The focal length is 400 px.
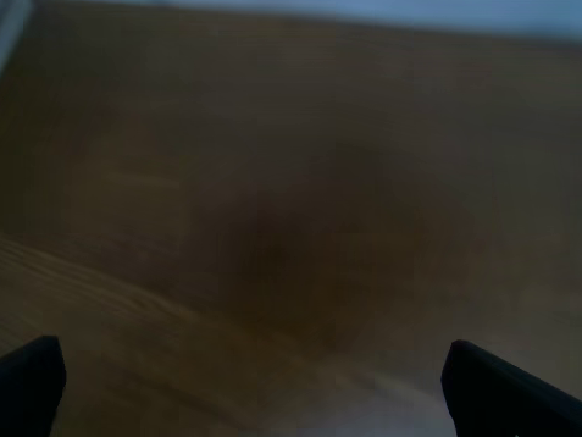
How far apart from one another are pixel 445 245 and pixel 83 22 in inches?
22.83

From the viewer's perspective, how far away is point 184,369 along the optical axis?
35.4 cm

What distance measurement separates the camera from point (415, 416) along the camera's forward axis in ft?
1.041

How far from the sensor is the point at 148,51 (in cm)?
51.6

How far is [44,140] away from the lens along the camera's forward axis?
481 mm

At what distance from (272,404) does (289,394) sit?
17mm

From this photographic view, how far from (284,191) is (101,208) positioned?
21.0 centimetres

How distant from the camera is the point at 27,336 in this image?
0.382 metres

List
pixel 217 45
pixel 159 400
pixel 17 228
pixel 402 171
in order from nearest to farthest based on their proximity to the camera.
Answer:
pixel 159 400
pixel 402 171
pixel 17 228
pixel 217 45

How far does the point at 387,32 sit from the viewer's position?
0.475 m

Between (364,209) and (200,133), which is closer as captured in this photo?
(364,209)

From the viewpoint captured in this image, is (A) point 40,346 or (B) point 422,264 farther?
(B) point 422,264

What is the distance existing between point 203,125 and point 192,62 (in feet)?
0.334

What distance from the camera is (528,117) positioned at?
0.411 meters

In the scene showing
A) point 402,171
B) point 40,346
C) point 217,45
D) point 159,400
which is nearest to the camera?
point 40,346

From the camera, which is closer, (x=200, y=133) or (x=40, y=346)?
(x=40, y=346)

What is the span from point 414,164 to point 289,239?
0.474 ft

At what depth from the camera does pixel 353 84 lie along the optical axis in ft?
1.484

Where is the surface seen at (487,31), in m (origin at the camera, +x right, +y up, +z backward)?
(0.214, 0.206, -0.457)

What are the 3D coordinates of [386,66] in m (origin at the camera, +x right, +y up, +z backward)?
(0.105, 0.170, -0.456)

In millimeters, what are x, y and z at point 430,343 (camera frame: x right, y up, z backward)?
(114, -104, -342)

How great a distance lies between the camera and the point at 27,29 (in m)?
0.571

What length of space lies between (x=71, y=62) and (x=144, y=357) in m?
0.426
